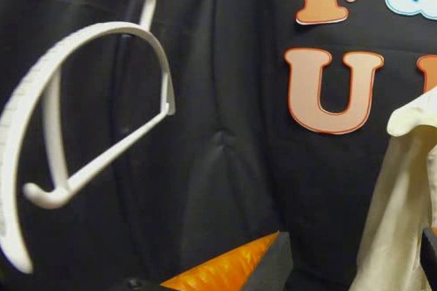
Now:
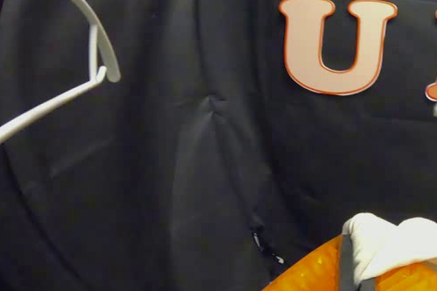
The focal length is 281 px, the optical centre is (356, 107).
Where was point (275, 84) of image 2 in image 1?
[278, 122]
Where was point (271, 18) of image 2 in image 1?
[276, 63]
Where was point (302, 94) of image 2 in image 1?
[302, 132]
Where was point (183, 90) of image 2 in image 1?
[198, 124]
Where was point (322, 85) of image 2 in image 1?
[320, 125]
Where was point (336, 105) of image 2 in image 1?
[331, 142]
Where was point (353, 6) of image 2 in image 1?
[347, 57]
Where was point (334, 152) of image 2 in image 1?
[329, 183]
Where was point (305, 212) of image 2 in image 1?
[301, 237]
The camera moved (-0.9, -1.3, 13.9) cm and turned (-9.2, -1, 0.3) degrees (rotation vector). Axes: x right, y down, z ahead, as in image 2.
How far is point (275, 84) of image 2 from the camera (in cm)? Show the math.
Match in image 1: (278, 122)
Lens distortion: small
With the camera's turn undone = (278, 122) rotated by (9.2, 1, -0.3) degrees = (283, 77)
Parallax in x = 283 - 275 = 8 px, too small to triangulate
Estimated depth ≈ 91.0 cm
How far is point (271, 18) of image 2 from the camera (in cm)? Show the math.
Match in image 1: (276, 63)
Lens distortion: too large to triangulate
Estimated depth ≈ 84.4 cm
